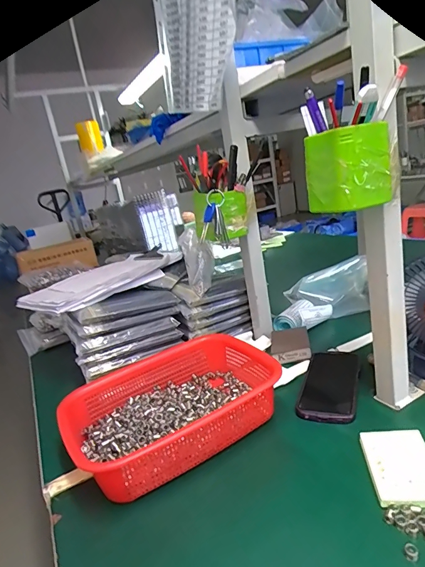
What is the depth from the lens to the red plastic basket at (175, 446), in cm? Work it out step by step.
Edge pixels: (73, 463), (272, 357)
True size across the view ≈ 32.2 cm
Size in pixels = sqrt((272 - 73)^2 + (463 - 357)^2) = 225 px
Focal length ≈ 380 px
Depth = focal length * true size / size in pixels = 380 * 32.2 / 225 = 54.4 cm
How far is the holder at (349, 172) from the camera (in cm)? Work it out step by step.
Edge pixels: (349, 126), (349, 211)
True size across the view ≈ 9.3 cm
Size in pixels = 211 - 126 = 85 px
Depth = focal length * true size / size in pixels = 380 * 9.3 / 85 = 41.6 cm
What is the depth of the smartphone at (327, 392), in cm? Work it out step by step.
Edge pixels: (328, 351), (328, 423)
True size across the view ≈ 10.9 cm
Size in pixels = 423 - 351 = 72 px
Depth = focal length * true size / size in pixels = 380 * 10.9 / 72 = 57.5 cm
